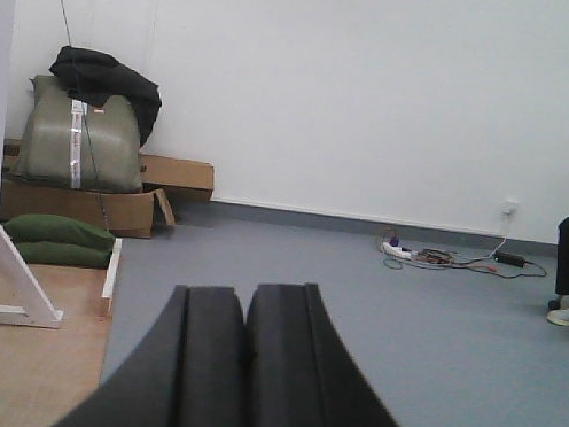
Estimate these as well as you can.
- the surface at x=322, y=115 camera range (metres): 3.53
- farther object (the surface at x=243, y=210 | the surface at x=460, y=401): surface at x=243, y=210
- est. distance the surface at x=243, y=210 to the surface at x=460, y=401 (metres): 1.91
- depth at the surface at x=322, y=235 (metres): 3.62
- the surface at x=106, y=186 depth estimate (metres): 2.79
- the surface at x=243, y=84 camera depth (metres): 3.38
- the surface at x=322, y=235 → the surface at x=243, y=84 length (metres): 1.07
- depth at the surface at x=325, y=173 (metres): 3.65
